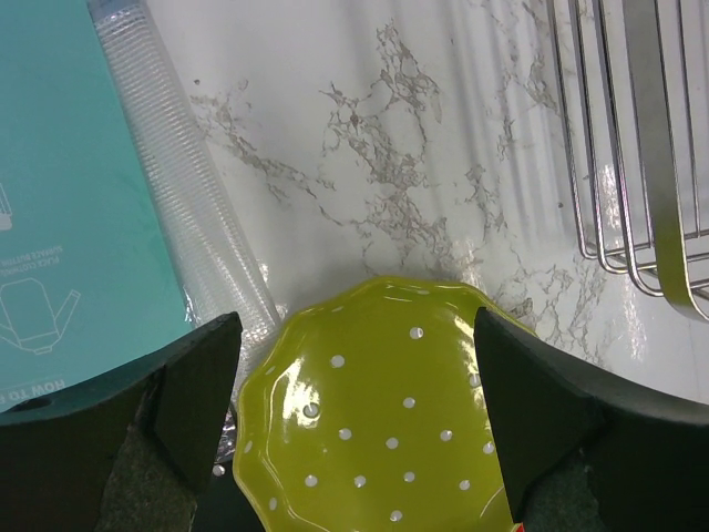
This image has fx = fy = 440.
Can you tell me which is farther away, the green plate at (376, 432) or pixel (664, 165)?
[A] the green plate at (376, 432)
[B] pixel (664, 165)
A
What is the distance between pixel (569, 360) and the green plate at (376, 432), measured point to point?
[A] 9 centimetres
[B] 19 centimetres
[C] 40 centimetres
B
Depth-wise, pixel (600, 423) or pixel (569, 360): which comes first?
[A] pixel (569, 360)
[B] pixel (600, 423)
B
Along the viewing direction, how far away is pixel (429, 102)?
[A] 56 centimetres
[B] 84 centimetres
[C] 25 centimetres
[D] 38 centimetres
C
